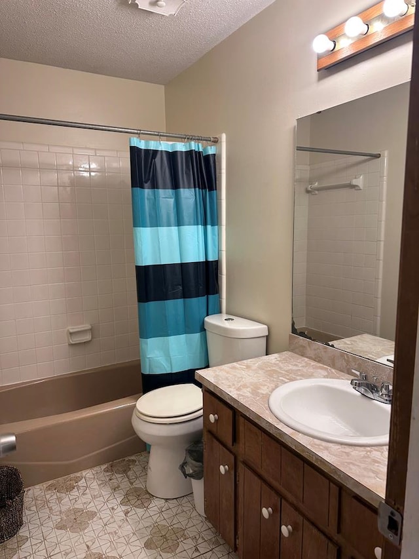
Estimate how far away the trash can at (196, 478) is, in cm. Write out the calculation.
Edge pixels: (200, 437), (202, 516)
Real size ~ 39.9 cm
Size in the image = sqrt((202 - 200)**2 + (516 - 437)**2) = 79 px
Focal length ~ 390 px
Distance from the camera = focal length * real size / size in the image = 390 * 39.9 / 79 = 197.0 cm
